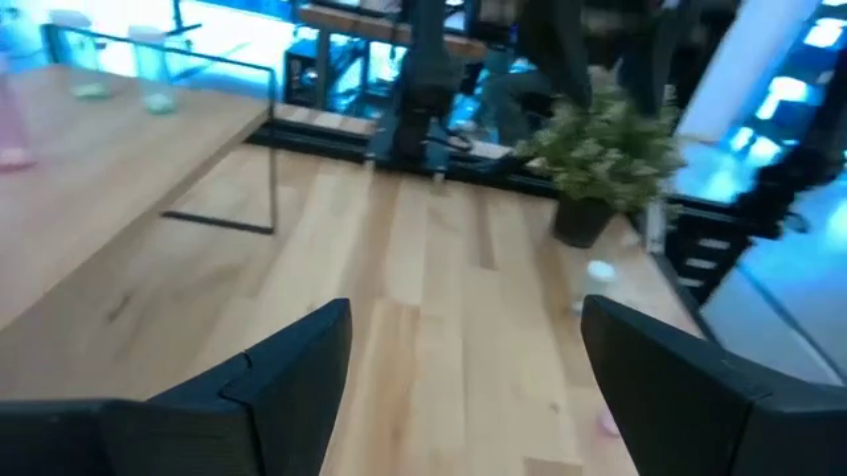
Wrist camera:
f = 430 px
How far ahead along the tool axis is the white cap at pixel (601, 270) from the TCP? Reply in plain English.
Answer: The along-axis distance from the fingertips to the white cap at pixel (601, 270) works out to 30.8cm.
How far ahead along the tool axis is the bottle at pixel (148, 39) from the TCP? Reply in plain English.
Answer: The along-axis distance from the fingertips to the bottle at pixel (148, 39) works out to 25.7cm.
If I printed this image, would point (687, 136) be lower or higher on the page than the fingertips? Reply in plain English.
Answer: In the image, point (687, 136) appears higher than the fingertips.
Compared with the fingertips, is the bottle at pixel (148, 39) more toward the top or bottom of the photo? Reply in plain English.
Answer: The bottle at pixel (148, 39) is nearer the top of the photo than the fingertips.
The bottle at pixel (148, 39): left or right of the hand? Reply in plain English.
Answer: Relative to the gripper, the bottle at pixel (148, 39) is on the left.
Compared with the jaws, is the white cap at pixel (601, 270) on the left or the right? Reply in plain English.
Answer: The white cap at pixel (601, 270) lies to the gripper's right.
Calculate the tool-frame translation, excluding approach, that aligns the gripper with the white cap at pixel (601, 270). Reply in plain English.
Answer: The in-plane displacement from the gripper axis to the white cap at pixel (601, 270) amounts to 16.7cm right and 12.2cm down.
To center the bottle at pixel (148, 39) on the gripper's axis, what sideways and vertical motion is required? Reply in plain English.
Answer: The alignment correction needed for the bottle at pixel (148, 39) in gripper coordinates is 22.2cm left and 9.1cm up.
